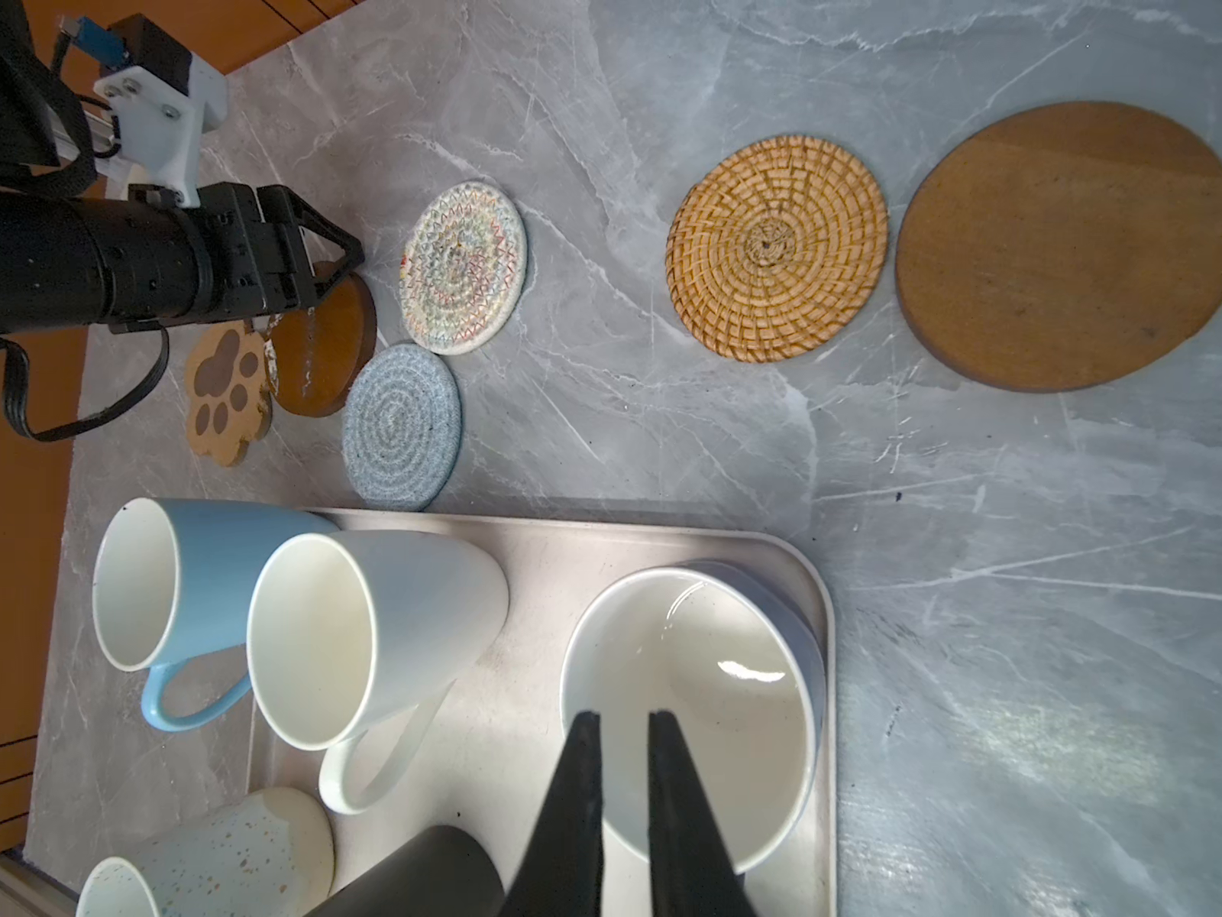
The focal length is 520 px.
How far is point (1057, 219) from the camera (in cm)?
20.4
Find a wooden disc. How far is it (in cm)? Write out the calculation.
Position in the image: (1070, 246)
Opposite edges: (1038, 109), (1100, 383)
Size in the image = sqrt((1100 - 1038)^2 + (383 - 109)^2) = 281 px
Real size ≈ 10.9 cm
Depth = focal length * real size / size in the image = 520 * 10.9 / 281 = 20.2 cm
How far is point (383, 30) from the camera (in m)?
0.40
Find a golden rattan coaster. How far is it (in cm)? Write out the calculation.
Position in the image: (780, 231)
Opposite edges: (710, 173), (844, 324)
Size in the image = sqrt((844 - 710)^2 + (324 - 173)^2) = 202 px
Real size ≈ 10.4 cm
Depth = focal length * real size / size in the image = 520 * 10.4 / 202 = 26.8 cm
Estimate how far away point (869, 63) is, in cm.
25.0
